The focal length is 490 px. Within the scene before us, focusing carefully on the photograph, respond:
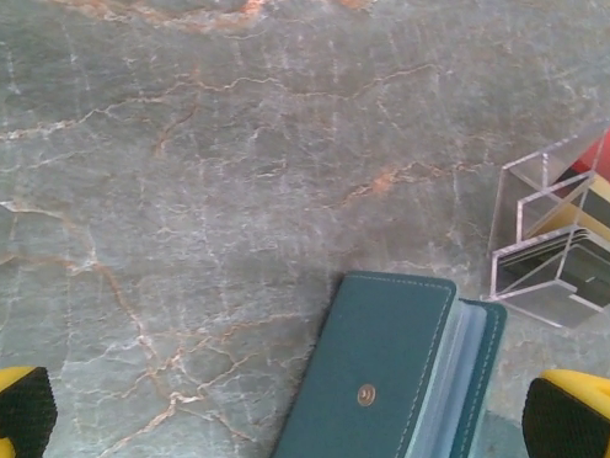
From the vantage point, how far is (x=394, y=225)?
0.27 meters

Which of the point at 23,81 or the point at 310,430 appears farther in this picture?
the point at 310,430

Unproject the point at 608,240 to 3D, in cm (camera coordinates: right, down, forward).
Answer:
(17.9, 0.7, 29.2)

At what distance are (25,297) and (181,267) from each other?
0.194ft

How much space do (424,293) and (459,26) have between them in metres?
0.20

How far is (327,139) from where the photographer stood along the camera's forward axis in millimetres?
247

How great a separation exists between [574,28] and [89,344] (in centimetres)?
42.2

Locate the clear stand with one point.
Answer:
(538, 171)

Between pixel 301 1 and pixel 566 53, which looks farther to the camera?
pixel 566 53

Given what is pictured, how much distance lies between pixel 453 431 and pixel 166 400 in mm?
111

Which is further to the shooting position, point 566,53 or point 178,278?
point 566,53

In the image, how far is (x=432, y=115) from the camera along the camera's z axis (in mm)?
293

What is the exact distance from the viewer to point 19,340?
0.17 metres

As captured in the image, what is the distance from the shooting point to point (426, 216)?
0.29 m

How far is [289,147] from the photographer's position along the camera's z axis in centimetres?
23.4

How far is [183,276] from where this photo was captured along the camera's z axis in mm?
203

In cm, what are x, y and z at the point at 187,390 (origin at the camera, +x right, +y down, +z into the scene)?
(-4.9, 6.8, 20.2)

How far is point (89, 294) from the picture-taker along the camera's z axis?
7.12 inches
